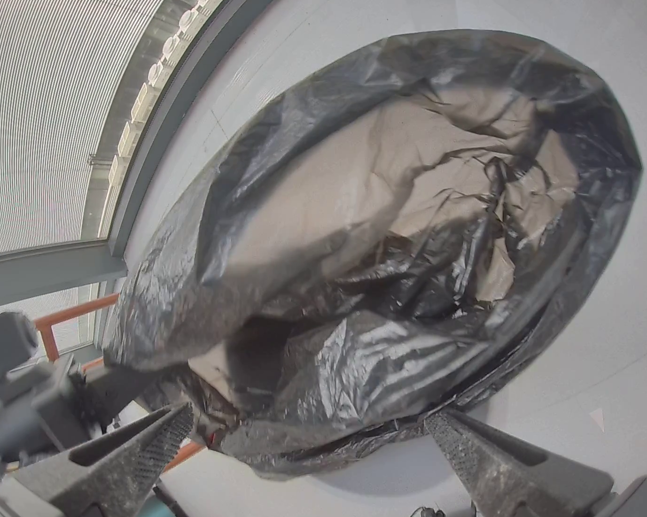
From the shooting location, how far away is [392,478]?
1.243 ft

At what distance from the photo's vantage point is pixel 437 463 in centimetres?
33.4

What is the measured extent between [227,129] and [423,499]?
910 mm

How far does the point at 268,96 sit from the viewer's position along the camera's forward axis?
436mm

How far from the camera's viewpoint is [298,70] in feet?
1.317

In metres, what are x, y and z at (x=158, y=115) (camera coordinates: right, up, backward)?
(-0.433, 0.399, -0.535)

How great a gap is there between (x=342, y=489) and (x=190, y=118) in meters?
1.026

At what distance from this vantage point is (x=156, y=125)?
543 millimetres

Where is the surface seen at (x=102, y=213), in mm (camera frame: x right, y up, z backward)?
(-794, 189, -692)

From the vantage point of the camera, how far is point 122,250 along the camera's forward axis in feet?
2.633

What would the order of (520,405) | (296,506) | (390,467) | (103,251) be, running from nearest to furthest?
(520,405)
(390,467)
(296,506)
(103,251)

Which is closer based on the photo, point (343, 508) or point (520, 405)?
point (520, 405)

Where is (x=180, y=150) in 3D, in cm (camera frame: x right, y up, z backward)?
(-38.0, 30.3, -58.1)

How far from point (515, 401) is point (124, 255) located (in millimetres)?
1266

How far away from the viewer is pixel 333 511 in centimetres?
46.0

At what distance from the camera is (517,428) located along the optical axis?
269 mm

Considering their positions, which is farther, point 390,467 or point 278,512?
point 278,512

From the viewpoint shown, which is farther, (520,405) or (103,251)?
(103,251)

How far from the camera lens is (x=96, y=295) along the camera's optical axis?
0.978 m

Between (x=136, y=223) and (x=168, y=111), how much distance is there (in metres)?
0.431

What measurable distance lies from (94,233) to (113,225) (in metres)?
0.093

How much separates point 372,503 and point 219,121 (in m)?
0.974

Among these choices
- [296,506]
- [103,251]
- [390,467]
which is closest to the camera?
[390,467]
